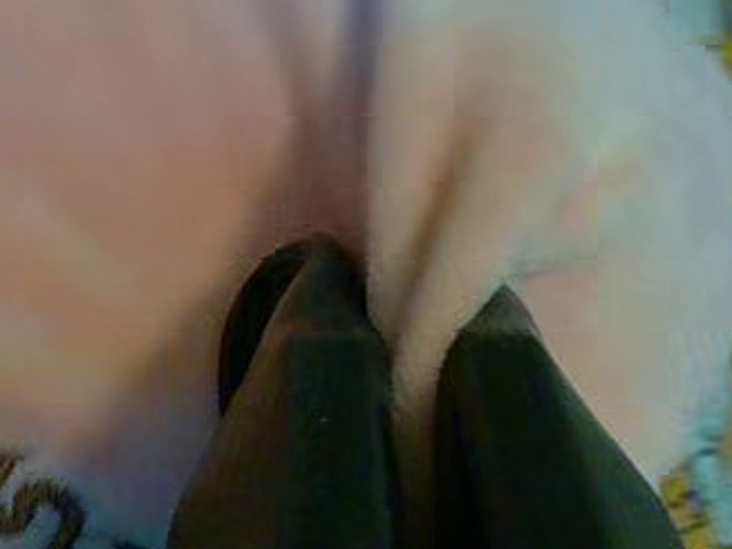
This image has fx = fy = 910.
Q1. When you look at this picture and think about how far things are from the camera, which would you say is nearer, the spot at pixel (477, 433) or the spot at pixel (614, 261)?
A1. spot at pixel (477, 433)

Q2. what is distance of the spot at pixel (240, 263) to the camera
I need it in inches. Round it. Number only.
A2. 4

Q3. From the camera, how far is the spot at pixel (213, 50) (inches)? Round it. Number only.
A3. 4

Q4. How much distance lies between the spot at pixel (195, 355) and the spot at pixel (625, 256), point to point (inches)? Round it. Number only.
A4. 2

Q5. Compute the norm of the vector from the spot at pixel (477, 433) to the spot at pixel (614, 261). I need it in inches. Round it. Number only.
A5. 2

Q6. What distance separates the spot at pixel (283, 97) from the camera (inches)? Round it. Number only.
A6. 4

